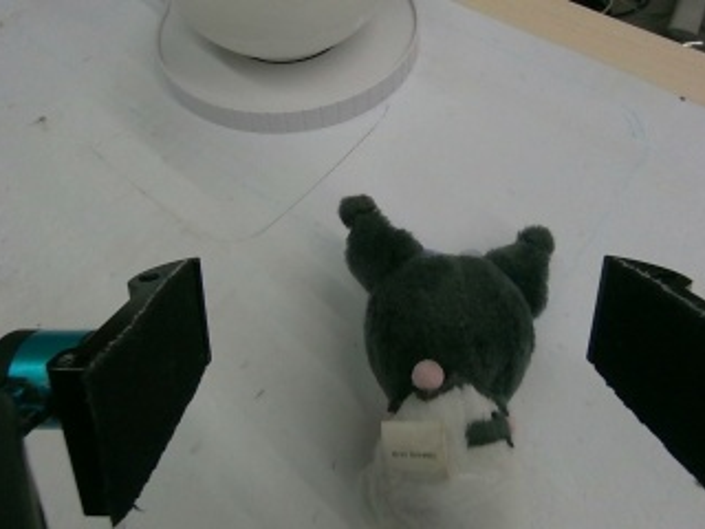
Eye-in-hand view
the small plush toy at column 448, row 320 vs the small white tag at column 415, row 448 nearer: the small white tag
the point at column 161, row 120 to the small plush toy at column 448, row 320 straight line: 21.6cm
camera depth of the point at column 373, row 322: 17.1cm
range to the point at column 212, row 395: 20.0cm
the point at column 67, row 252 depth (from camera): 23.6cm
